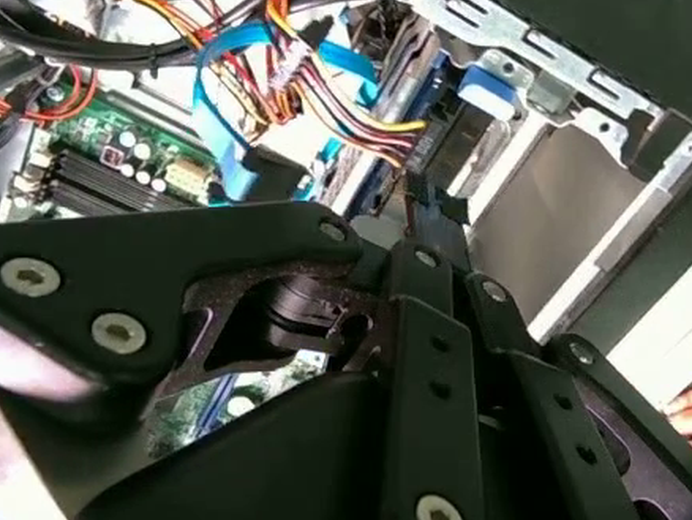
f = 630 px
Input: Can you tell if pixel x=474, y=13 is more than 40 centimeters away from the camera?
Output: no
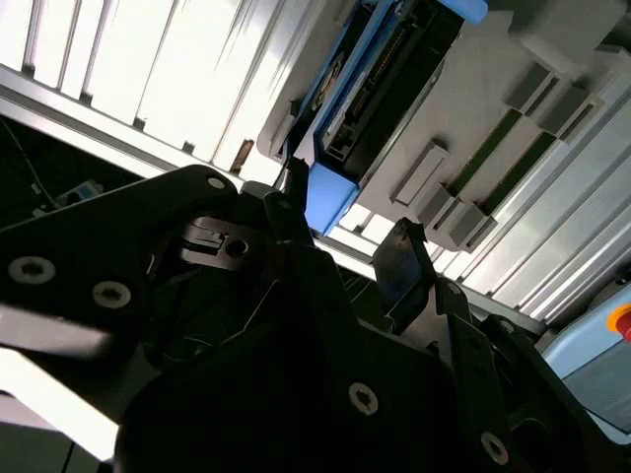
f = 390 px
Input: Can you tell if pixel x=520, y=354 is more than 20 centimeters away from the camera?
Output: no
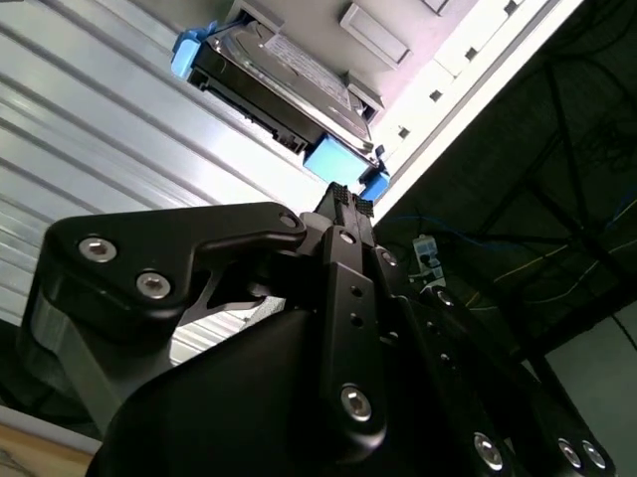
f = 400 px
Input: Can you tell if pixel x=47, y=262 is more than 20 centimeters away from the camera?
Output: no
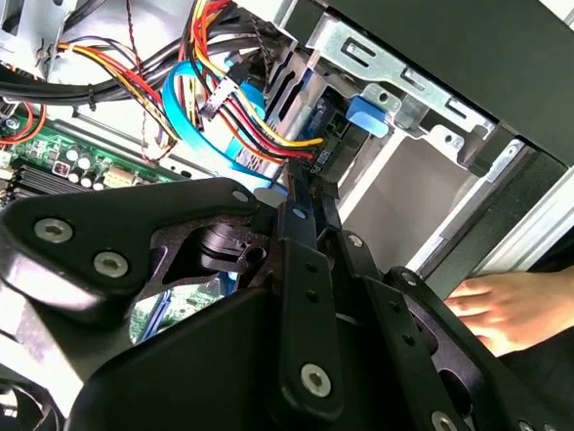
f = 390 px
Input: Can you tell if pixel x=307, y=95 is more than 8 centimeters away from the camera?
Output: yes
